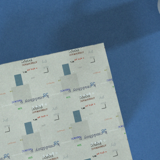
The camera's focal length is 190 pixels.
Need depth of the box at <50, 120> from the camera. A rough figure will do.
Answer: It's roughly 21 cm from the lens.
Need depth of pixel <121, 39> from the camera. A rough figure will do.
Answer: It's roughly 33 cm from the lens.
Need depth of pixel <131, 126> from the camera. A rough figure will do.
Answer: It's roughly 31 cm from the lens.
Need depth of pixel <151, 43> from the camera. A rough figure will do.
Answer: It's roughly 33 cm from the lens.
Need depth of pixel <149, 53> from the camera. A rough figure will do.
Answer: It's roughly 33 cm from the lens.
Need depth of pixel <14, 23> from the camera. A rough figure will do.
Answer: It's roughly 32 cm from the lens.
